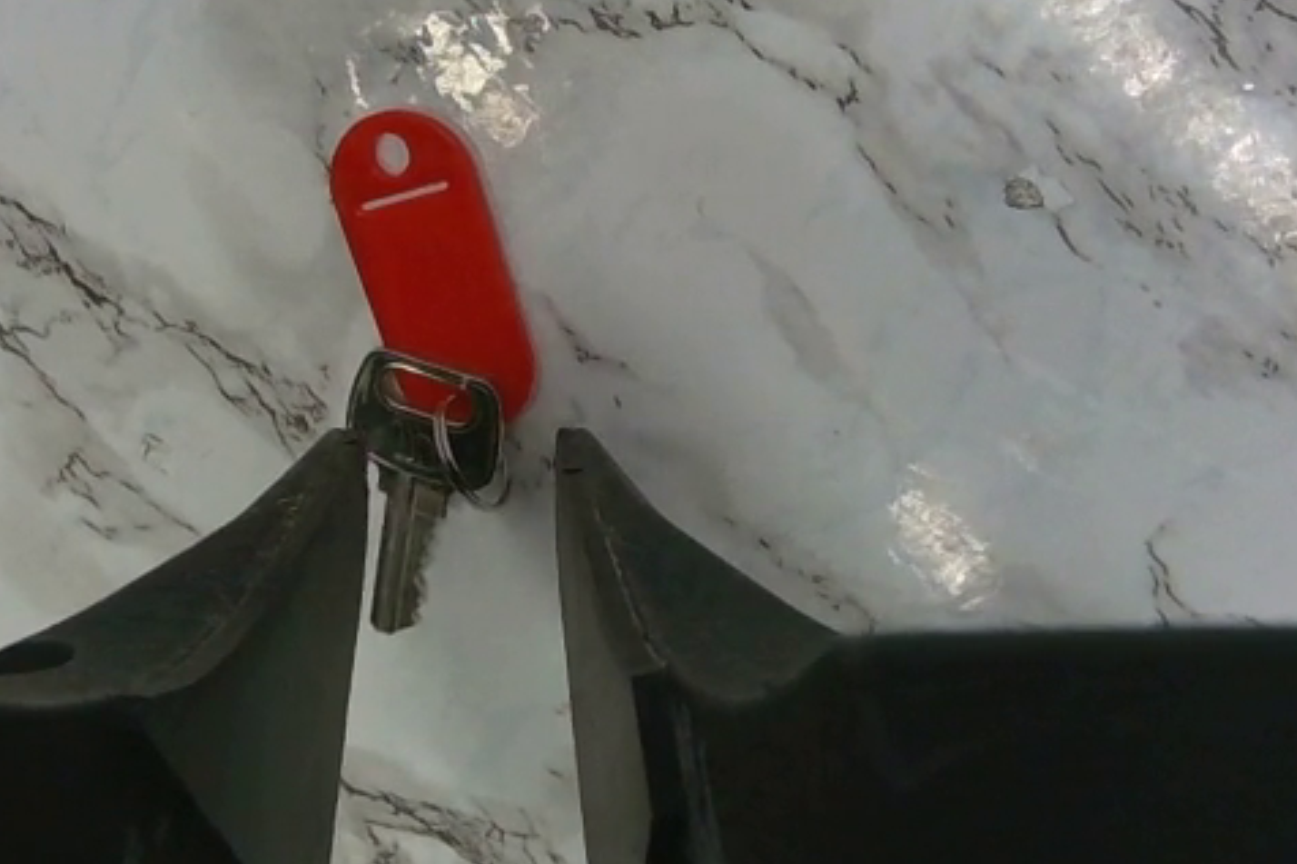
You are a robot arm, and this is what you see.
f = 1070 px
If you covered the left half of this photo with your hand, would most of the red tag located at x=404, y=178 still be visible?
no

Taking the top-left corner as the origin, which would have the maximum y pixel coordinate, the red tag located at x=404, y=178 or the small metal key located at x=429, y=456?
the small metal key

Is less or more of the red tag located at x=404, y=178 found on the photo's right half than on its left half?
less

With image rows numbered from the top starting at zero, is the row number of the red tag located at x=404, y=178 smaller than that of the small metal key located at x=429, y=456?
yes

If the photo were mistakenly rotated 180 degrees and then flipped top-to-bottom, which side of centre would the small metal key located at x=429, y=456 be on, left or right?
right

